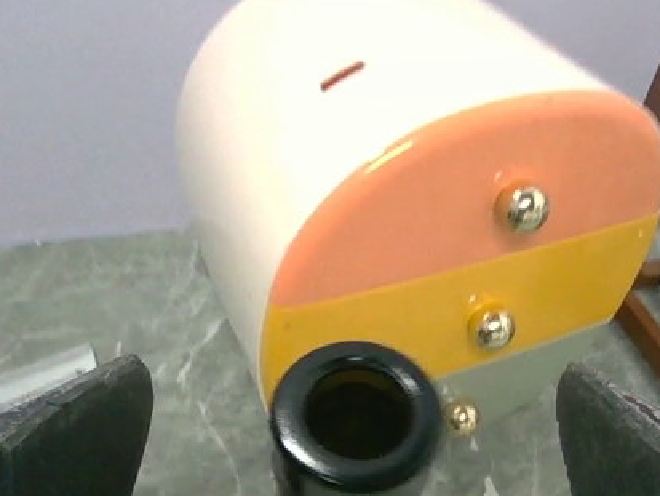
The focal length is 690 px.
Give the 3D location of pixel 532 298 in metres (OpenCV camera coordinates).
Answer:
(0.106, 0.026, 0.351)

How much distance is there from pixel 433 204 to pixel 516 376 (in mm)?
165

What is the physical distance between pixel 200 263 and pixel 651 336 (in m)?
0.346

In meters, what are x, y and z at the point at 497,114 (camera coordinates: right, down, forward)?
(0.067, -0.053, 0.273)

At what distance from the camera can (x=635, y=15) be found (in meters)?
0.555

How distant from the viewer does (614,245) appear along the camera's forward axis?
1.163 feet

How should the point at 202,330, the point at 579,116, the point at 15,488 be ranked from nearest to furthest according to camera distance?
1. the point at 15,488
2. the point at 579,116
3. the point at 202,330

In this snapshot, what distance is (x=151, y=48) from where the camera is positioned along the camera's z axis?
495 mm

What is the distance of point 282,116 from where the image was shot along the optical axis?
0.312m

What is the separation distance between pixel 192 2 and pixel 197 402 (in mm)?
268

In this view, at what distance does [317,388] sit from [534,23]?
0.498 m

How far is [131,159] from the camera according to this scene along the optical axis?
54.5 centimetres

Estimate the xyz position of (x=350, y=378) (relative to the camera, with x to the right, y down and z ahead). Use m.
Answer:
(0.004, 0.022, 0.117)

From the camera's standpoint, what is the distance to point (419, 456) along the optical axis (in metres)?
0.108

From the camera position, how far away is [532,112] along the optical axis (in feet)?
0.913

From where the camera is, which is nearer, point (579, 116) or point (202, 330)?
point (579, 116)

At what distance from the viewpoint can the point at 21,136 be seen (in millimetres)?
517

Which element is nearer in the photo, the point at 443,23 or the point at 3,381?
the point at 443,23

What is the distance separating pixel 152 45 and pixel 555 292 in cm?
32.0

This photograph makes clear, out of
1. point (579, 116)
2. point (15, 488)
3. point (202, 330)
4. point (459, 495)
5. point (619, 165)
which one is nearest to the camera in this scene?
point (15, 488)

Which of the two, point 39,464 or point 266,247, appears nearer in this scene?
point 39,464

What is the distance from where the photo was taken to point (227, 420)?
0.450 meters

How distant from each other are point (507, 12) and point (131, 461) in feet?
1.590
